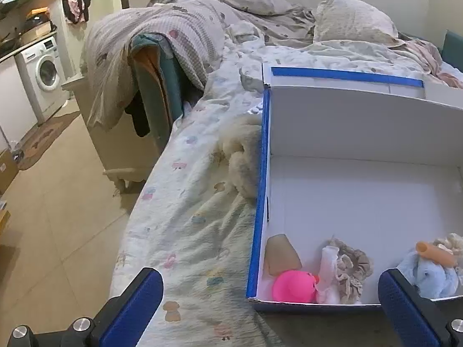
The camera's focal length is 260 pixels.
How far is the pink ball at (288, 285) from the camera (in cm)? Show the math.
Physical span ≈ 4.6 cm
Opposite edges: (272, 285), (317, 287)
Span in the image = √((317 − 272)² + (287 − 285)²) = 45 px
Distance = focal length × physical span / span in the image = 260 × 4.6 / 45 = 26.6 cm
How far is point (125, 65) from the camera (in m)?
0.469
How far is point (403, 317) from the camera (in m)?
0.078
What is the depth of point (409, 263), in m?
0.231
